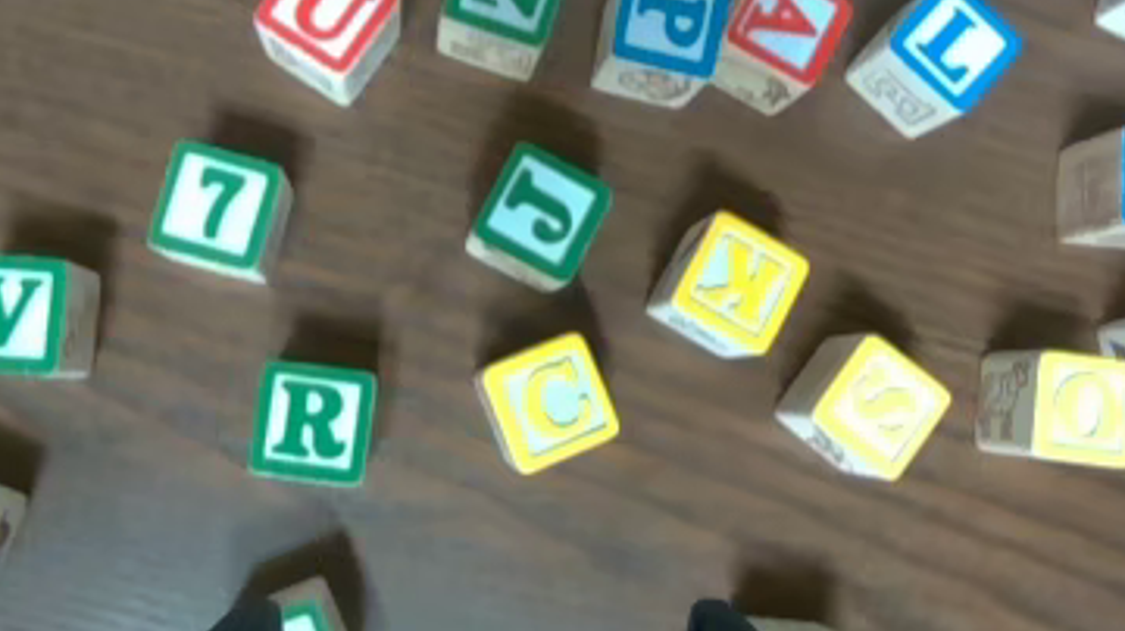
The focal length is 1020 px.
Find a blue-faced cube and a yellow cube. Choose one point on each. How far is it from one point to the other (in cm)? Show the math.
Blue-faced cube: at (926, 70), depth ≈ 28.7 cm
Yellow cube: at (545, 395), depth ≈ 27.0 cm
Offset in the image plane ≈ 14.2 cm
Depth offset = 28.7 − 27.0 = 1.7 cm
Distance = √(offset in the image plane² + depth offset²) = √(14.2² + 1.7²) = 14.3 cm
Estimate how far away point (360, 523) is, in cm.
29.3
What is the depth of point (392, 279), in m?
0.300
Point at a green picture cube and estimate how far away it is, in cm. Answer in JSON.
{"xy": [504, 1], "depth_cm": 28.0}
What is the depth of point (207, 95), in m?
0.301
